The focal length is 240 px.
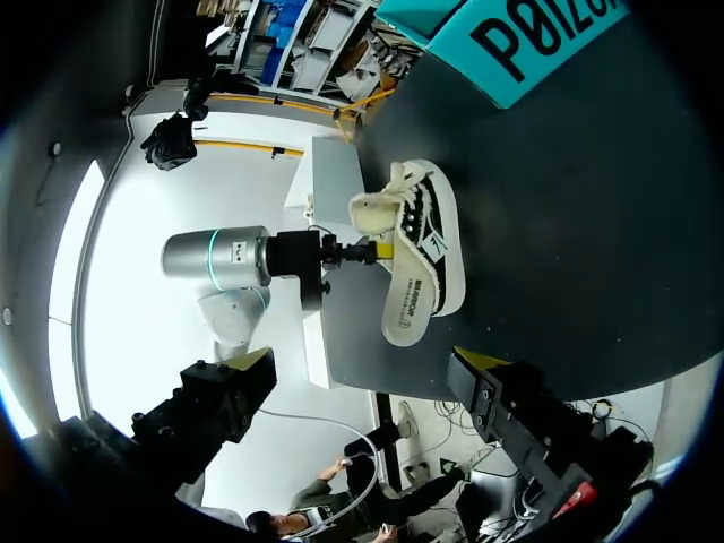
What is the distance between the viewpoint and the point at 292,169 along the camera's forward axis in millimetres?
1955

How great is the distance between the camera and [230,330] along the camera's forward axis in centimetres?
33.9

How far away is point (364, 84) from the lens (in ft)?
6.55

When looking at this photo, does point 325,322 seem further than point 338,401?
No

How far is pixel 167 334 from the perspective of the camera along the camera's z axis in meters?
1.15

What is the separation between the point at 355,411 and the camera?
1641mm

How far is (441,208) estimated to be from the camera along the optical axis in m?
0.31

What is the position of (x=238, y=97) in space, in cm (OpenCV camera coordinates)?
(-108.5, -147.2, 143.5)

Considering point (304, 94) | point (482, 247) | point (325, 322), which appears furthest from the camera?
point (304, 94)

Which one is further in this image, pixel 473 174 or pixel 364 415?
pixel 364 415

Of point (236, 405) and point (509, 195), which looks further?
point (509, 195)

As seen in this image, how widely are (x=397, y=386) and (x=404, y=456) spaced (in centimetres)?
161.5

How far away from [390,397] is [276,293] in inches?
47.06

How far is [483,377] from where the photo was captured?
0.07 meters

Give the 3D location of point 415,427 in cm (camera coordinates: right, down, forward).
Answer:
(36.4, 112.5, 140.7)

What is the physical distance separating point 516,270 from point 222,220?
1.87m

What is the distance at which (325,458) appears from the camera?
4.541ft

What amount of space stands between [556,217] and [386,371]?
1.427ft

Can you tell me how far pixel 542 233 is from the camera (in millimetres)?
216

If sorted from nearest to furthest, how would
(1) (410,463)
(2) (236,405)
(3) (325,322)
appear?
(2) (236,405) → (3) (325,322) → (1) (410,463)

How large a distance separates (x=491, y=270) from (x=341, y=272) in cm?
49.0

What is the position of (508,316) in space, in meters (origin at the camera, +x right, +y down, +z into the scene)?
(0.179, 0.058, 0.255)

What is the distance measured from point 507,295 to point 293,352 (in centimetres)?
157.4
